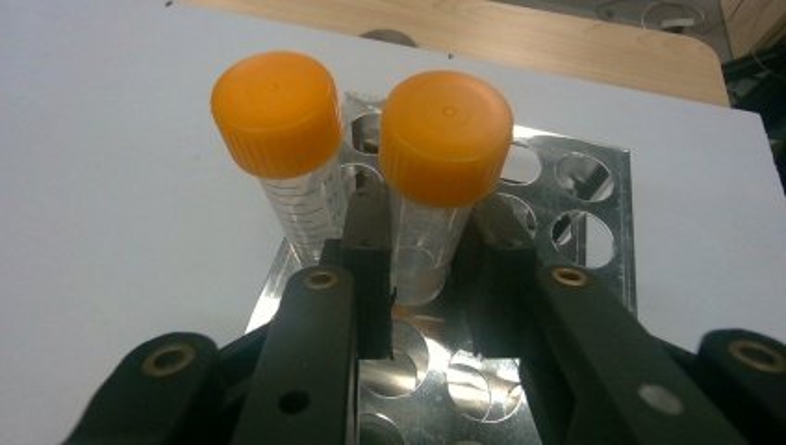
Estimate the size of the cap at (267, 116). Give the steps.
Physical size ≈ 2.0 cm
Endpoints: (217, 124), (338, 106)
Size in pixels = √((338 - 217)² + (124 - 106)²) = 122 px
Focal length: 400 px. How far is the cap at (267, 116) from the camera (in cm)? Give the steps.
Distance from the camera = focal length × physical size / size in pixels = 400 × 2.0 / 122 = 6.6 cm
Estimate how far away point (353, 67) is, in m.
0.257
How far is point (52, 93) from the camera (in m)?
0.237
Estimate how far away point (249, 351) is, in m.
0.070
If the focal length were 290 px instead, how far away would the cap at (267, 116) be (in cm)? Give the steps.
Distance from the camera = focal length × physical size / size in pixels = 290 × 2.0 / 122 = 4.8 cm
